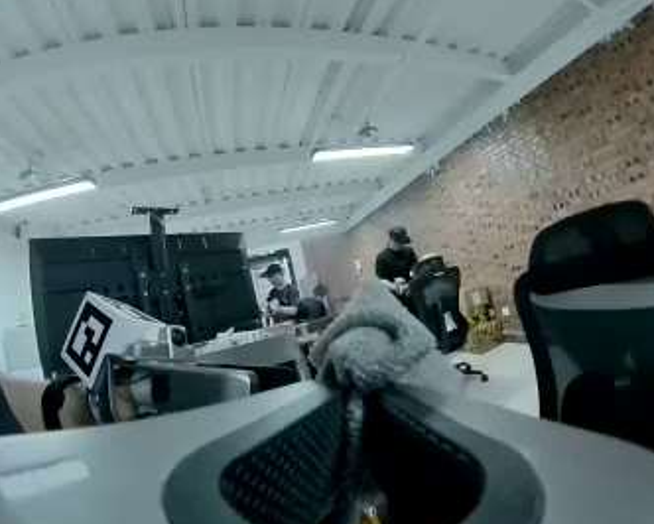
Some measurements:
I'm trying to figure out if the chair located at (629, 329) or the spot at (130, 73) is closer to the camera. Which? That would be the chair located at (629, 329).
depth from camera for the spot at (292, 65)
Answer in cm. 202.5 cm, roughly.
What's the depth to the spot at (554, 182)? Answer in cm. Roughly 218.7 cm from the viewpoint.
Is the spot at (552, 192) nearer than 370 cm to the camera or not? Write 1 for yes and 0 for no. 1
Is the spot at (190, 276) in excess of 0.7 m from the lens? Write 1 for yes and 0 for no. 1
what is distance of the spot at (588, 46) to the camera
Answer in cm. It's 147.9 cm away.
